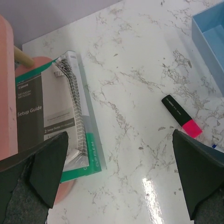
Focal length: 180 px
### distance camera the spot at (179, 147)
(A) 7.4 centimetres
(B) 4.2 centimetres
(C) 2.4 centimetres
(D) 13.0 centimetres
(D)

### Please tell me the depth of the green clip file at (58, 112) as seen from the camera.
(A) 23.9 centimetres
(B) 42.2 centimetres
(B)

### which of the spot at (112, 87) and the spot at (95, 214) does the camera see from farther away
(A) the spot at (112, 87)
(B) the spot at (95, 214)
(A)

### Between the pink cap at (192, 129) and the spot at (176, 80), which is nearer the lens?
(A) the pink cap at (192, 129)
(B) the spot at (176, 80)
(A)

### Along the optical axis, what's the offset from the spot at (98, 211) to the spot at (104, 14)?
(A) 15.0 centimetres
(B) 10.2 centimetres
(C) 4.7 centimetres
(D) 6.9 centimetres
(A)

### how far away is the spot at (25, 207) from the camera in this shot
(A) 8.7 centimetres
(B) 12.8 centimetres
(A)

